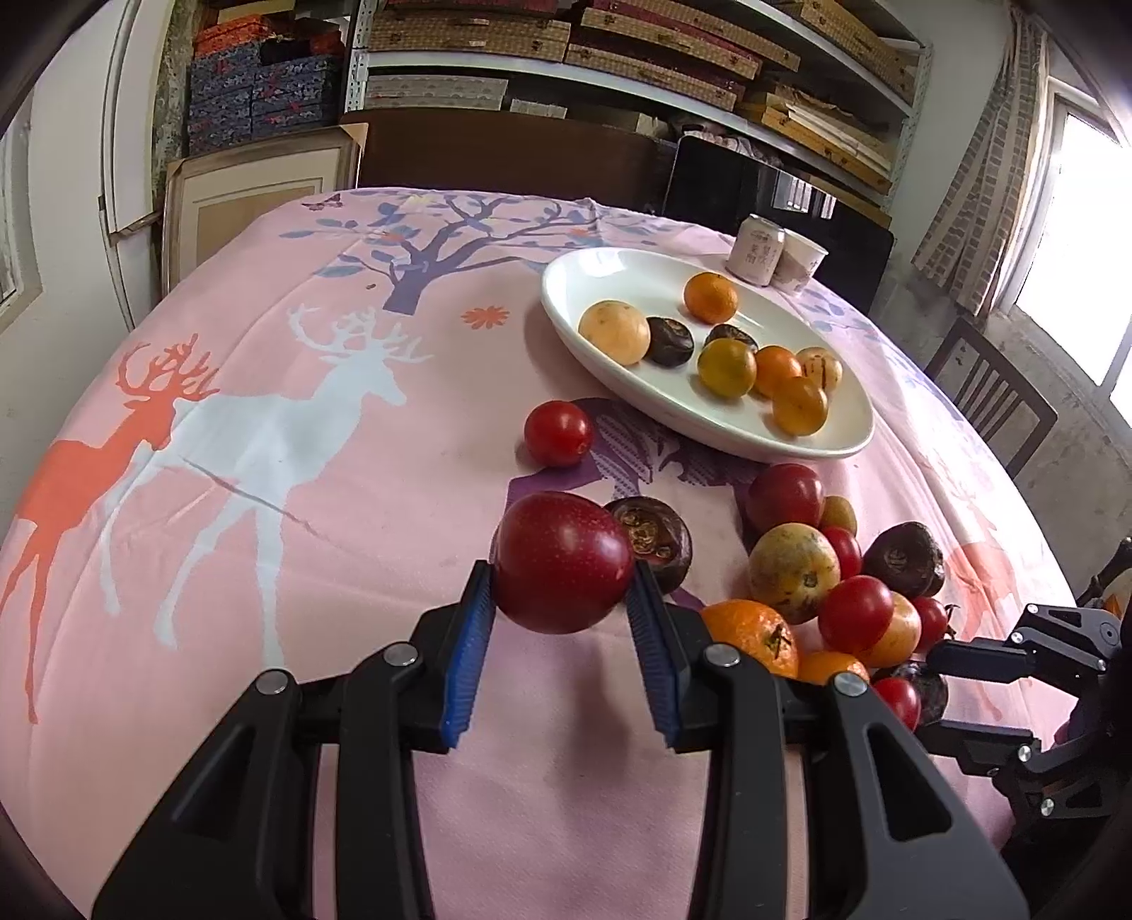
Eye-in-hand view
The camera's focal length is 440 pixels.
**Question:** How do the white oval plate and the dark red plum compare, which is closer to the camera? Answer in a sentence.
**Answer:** Of the dark red plum and the white oval plate, the one nearer the lens is the dark red plum.

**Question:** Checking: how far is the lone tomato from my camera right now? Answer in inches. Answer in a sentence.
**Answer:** The lone tomato appears at a camera distance of 7.3 in.

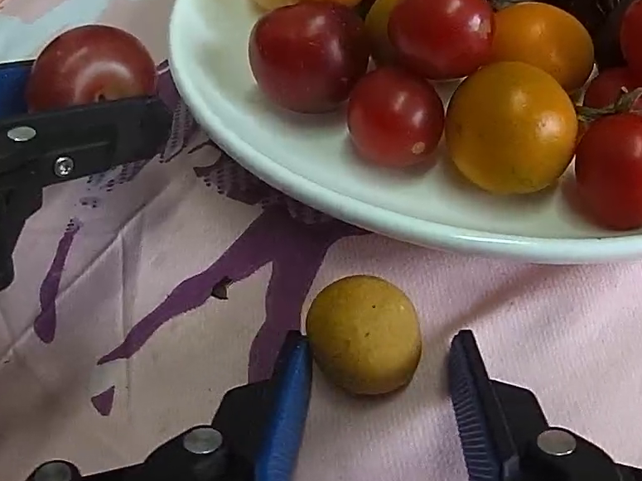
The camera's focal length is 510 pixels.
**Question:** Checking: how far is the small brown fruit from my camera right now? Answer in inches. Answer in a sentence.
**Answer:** The small brown fruit appears at a camera distance of 4.4 in.

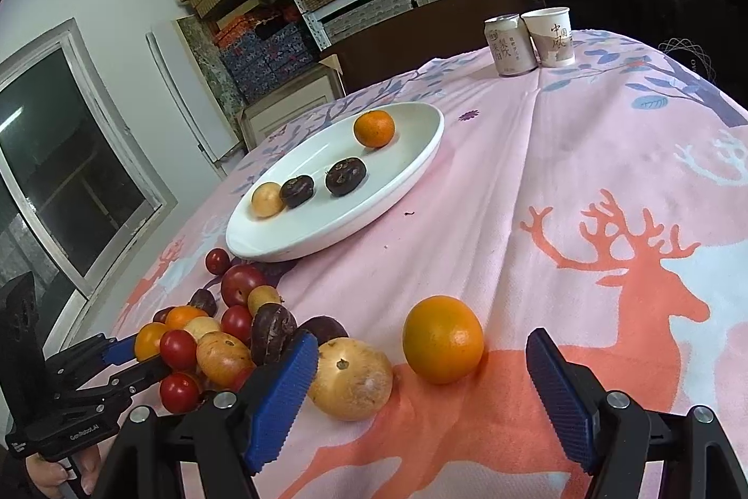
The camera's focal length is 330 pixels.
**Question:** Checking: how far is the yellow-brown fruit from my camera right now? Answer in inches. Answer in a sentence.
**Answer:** The yellow-brown fruit appears at a camera distance of 5.2 in.

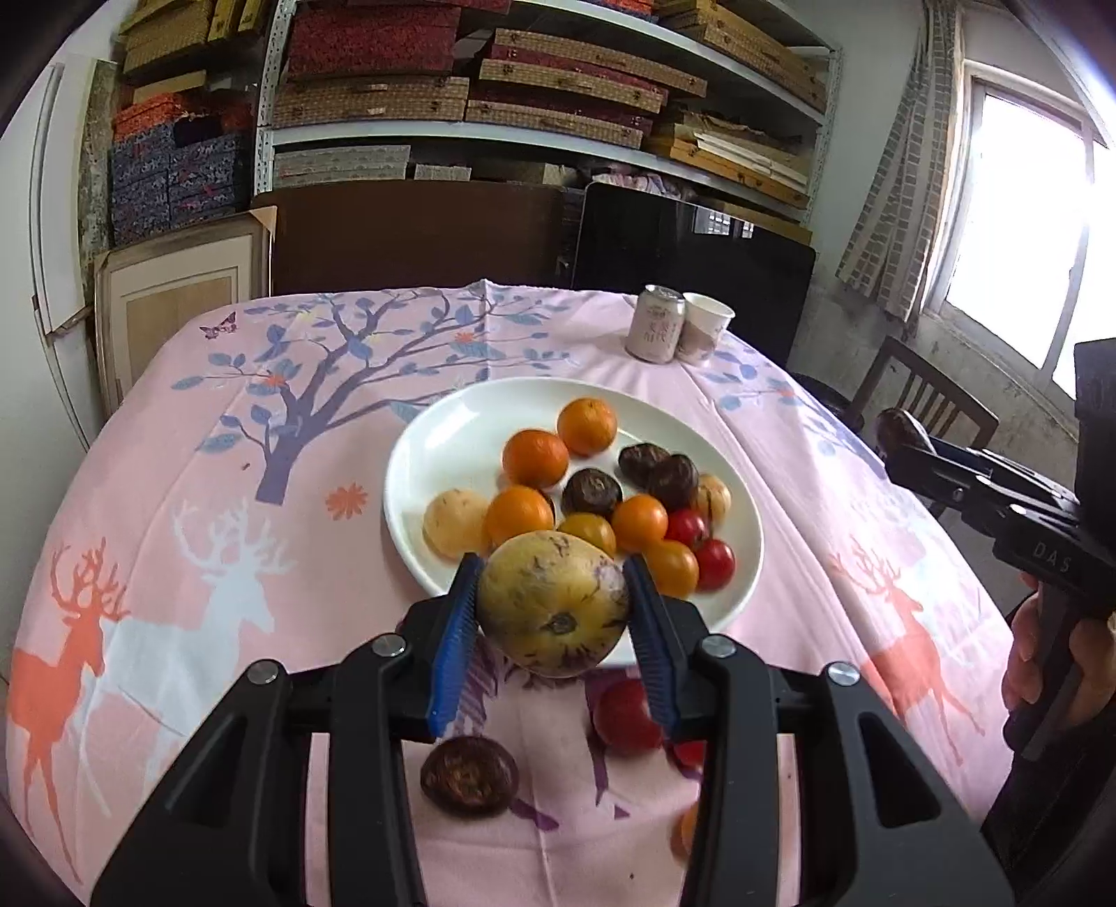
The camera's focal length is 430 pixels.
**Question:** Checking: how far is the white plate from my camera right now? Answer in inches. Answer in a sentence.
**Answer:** The white plate appears at a camera distance of 12.3 in.

